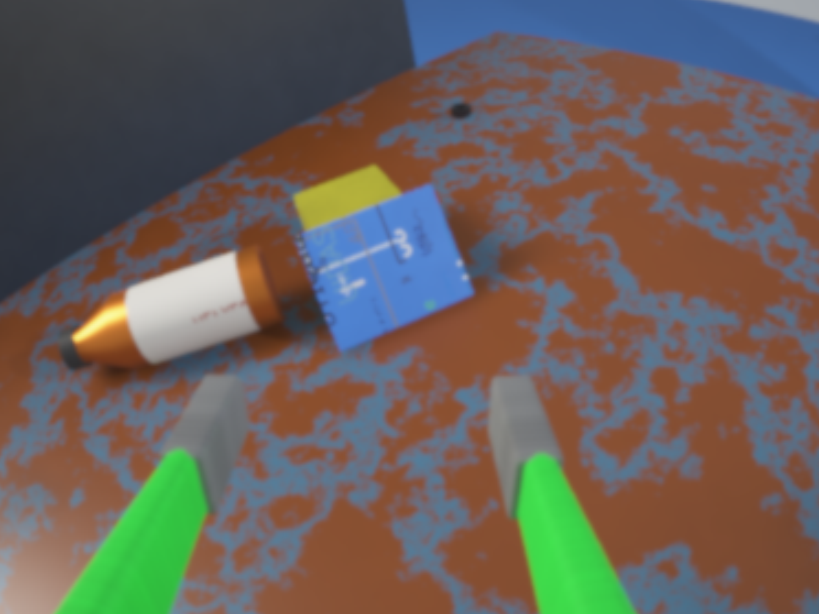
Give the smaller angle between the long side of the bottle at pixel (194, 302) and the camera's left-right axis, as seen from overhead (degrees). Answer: 17 degrees
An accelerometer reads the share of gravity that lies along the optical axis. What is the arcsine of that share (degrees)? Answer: 42 degrees
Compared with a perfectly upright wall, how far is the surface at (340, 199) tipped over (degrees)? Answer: 90 degrees
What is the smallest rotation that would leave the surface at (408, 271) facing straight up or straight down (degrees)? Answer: 54 degrees
